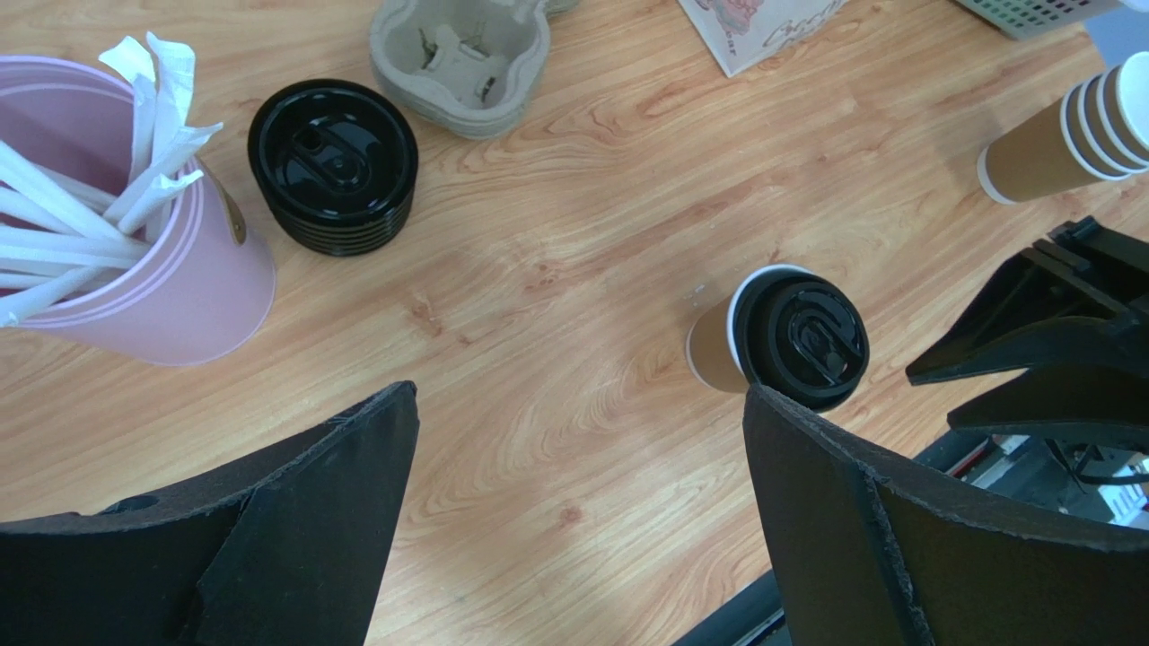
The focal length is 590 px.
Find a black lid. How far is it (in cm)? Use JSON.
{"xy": [333, 151], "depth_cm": 34.3}
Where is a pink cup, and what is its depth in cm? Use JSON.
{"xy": [177, 312], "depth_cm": 27.6}
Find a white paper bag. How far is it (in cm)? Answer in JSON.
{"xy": [748, 28], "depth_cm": 45.6}
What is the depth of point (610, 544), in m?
0.410
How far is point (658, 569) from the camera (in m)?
0.416
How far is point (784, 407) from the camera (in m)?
0.123
